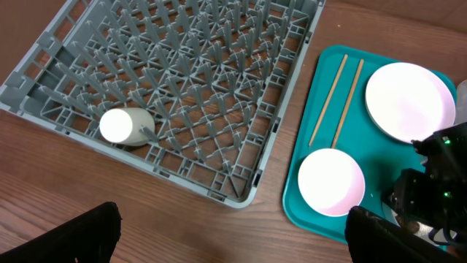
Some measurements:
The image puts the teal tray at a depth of 483mm.
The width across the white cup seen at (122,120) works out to 60mm.
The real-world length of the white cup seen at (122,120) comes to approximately 97mm.
